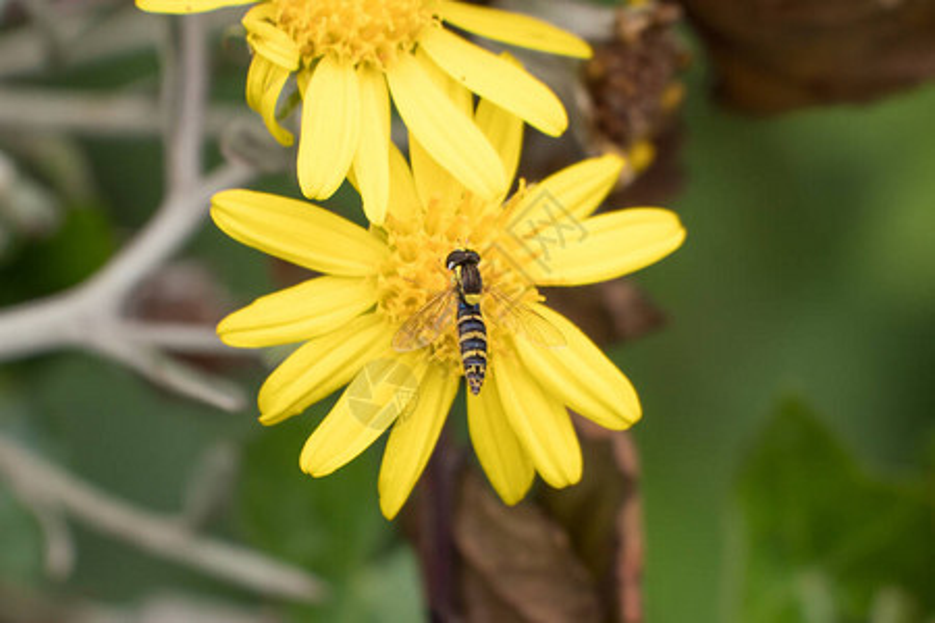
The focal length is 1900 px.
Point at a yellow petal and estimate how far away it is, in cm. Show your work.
Position in the image: (298, 233)
Endpoints: (212, 204), (381, 260)
Apparent size = √((381 − 212)² + (260 − 204)²) = 178 px
Real size ≈ 1.2 cm
Distance from the camera = focal length × real size ÷ apparent size = 1900 × 1.2 ÷ 178 = 12.8 cm
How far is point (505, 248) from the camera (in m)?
0.138
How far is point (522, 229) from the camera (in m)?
0.137
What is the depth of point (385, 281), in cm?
13.4
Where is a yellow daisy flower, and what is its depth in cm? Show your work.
Position in the image: (416, 283)
Endpoints: (225, 341), (678, 246)
Apparent size = √((678 − 225)² + (341 − 246)²) = 463 px
Real size ≈ 3.3 cm
Distance from the camera = focal length × real size ÷ apparent size = 1900 × 3.3 ÷ 463 = 13.5 cm
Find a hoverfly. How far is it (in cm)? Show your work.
Position in the image: (472, 318)
Endpoints: (406, 320), (559, 331)
Apparent size = √((559 − 406)² + (331 − 320)²) = 153 px
Real size ≈ 1.1 cm
Distance from the camera = focal length × real size ÷ apparent size = 1900 × 1.1 ÷ 153 = 13.7 cm
